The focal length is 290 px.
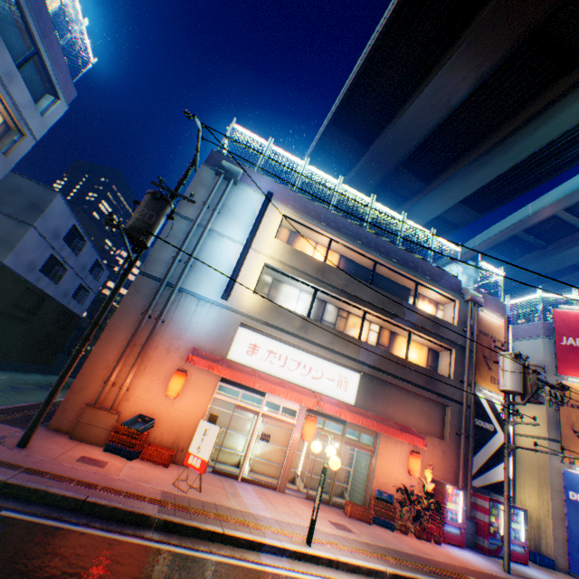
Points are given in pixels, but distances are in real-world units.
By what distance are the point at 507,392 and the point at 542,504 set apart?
8.28 m

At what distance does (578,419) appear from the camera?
51.5ft

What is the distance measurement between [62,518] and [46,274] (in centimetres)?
2619

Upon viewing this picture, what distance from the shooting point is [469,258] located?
33.0 m

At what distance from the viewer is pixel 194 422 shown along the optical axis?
34.1 feet

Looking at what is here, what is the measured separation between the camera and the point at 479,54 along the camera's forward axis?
1688cm

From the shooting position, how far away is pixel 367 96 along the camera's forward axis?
22.3 metres

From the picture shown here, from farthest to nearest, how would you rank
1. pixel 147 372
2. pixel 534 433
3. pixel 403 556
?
pixel 534 433 > pixel 147 372 > pixel 403 556

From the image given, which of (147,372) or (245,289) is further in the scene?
(245,289)

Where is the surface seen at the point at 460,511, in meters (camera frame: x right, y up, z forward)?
(7.08, -9.22, 12.02)

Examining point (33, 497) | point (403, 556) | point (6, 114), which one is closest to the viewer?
point (33, 497)

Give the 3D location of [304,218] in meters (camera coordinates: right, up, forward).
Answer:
(0.76, 3.61, 14.70)

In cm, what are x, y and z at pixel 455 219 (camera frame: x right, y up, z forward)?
(1723, 728, 3005)

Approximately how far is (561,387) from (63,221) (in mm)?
31201

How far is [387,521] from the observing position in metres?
10.8

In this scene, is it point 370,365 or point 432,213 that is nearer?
point 370,365

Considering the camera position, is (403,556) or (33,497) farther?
(403,556)

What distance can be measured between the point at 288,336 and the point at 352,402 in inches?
164

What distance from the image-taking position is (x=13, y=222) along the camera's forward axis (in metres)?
19.0

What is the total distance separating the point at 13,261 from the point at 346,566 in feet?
80.1

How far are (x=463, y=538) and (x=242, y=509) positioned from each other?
10.2 metres

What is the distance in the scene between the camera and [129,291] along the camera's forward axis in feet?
35.8

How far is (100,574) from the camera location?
13.1 ft
